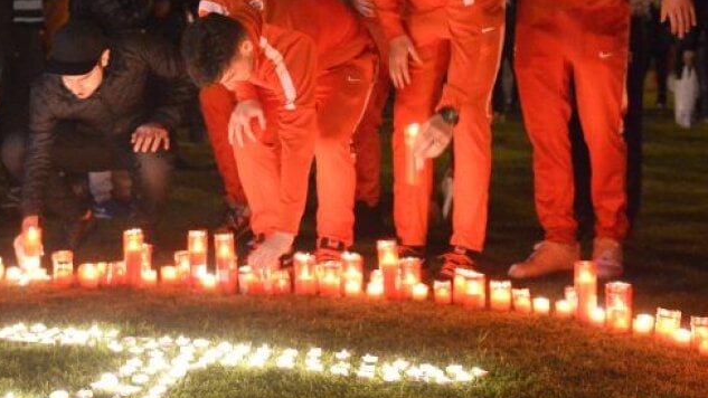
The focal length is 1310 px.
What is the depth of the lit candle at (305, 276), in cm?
627.3
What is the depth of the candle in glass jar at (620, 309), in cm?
557.0
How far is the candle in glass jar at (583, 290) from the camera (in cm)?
573.4
